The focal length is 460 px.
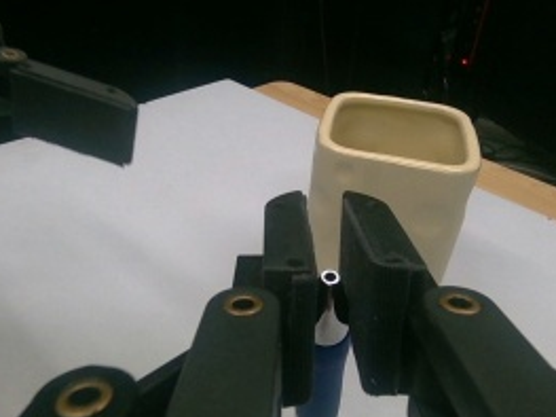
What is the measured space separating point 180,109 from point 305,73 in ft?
3.590

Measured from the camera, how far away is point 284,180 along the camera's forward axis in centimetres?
40.2

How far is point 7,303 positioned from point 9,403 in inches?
2.67

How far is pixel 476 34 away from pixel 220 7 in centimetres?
109.6

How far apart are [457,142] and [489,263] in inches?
4.44

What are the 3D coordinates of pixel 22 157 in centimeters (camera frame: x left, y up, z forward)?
(22.5, 4.5, 39.8)

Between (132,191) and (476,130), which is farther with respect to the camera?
(476,130)

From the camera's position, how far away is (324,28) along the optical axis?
55.74 inches

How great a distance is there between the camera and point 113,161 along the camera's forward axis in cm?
15.9

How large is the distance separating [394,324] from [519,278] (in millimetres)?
288

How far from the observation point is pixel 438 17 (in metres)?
1.396

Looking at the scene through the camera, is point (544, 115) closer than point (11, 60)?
No

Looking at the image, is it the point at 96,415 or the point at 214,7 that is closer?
the point at 96,415

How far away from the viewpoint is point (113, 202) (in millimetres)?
357

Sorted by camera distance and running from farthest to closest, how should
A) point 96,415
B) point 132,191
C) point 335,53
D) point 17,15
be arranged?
point 335,53 > point 17,15 > point 132,191 > point 96,415

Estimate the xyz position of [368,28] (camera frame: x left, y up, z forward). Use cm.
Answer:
(-27.5, 54.5, 138.3)

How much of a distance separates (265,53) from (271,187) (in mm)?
1191

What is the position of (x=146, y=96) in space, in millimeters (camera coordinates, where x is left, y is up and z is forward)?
(366, 313, 1271)

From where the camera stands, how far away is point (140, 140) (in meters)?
0.442

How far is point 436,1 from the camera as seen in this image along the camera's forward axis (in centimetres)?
136.7

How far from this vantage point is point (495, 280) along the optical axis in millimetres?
313

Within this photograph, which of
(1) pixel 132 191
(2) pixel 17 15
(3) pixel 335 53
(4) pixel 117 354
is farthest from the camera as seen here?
(3) pixel 335 53

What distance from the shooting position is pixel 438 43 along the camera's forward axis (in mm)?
1708
